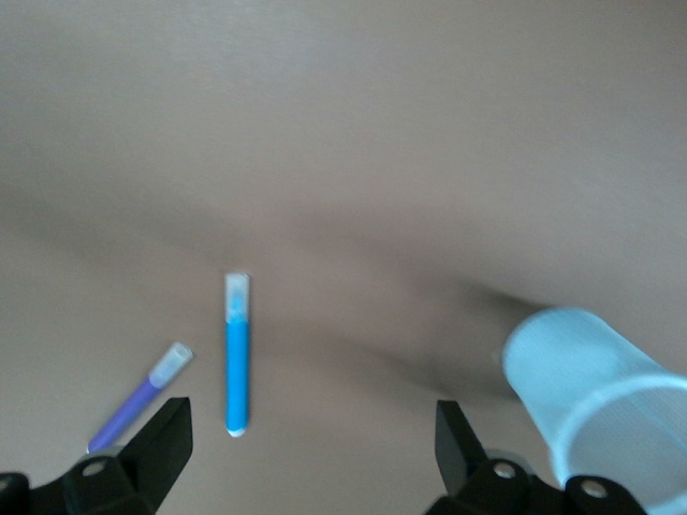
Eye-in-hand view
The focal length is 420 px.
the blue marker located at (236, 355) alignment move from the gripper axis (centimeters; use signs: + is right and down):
[-6.9, 2.9]
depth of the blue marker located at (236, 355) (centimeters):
30.9
